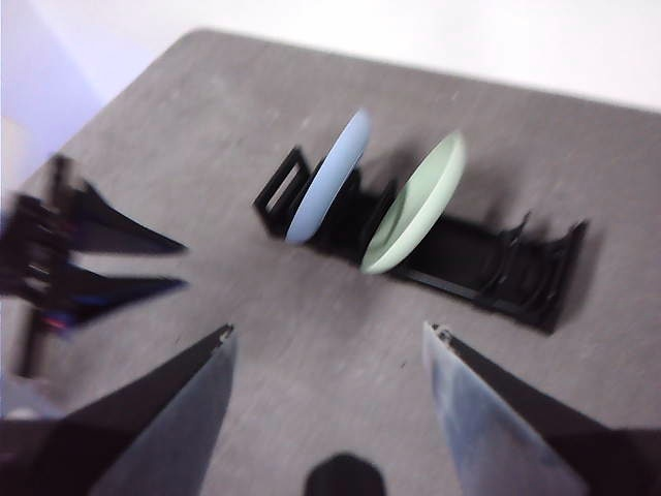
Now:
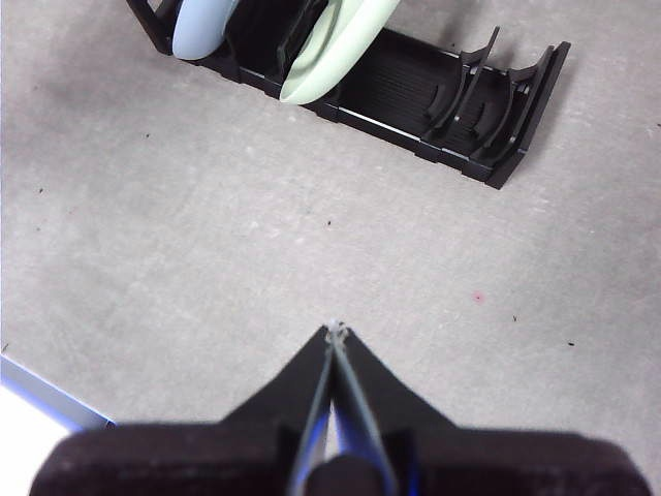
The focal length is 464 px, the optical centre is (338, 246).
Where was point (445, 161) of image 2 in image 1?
[500, 311]
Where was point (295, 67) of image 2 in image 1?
[372, 245]
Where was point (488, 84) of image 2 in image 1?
[528, 251]
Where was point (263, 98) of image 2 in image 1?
[347, 267]
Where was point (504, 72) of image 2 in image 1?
[539, 243]
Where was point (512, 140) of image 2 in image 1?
[551, 294]
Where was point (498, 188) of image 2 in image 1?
[549, 334]
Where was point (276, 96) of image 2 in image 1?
[357, 267]
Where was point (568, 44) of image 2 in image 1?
[587, 221]
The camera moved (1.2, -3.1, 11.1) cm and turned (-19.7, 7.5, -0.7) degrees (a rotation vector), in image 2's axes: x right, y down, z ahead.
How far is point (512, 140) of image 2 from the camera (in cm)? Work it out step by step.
In image 1: (551, 294)
Lens distortion: small
Without the rotation = (551, 294) rotated by (19.7, -7.5, 0.7) degrees = (485, 136)
Parallax in x = 485 - 512 = -27 px
Pixels from centre = 485 - 338 = 147 px
Depth = (focal length · move right - pixels from centre · move ahead) / parallax = (464 · 1.2 - 147 · 11.1) / (-27) = (556.8 - 1631.7) / (-27) = -1074.9 / (-27) = 39.8 cm
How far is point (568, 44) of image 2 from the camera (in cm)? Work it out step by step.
In image 1: (587, 221)
Lens distortion: small
Without the rotation = (587, 221) rotated by (19.7, -7.5, 0.7) degrees = (530, 61)
Parallax in x = 530 - 568 = -38 px
Pixels from centre = 530 - 338 = 192 px
Depth = (focal length · move right - pixels from centre · move ahead) / parallax = (464 · 1.2 - 192 · 11.1) / (-38) = (556.8 - 2131.2) / (-38) = -1574.4 / (-38) = 41.4 cm
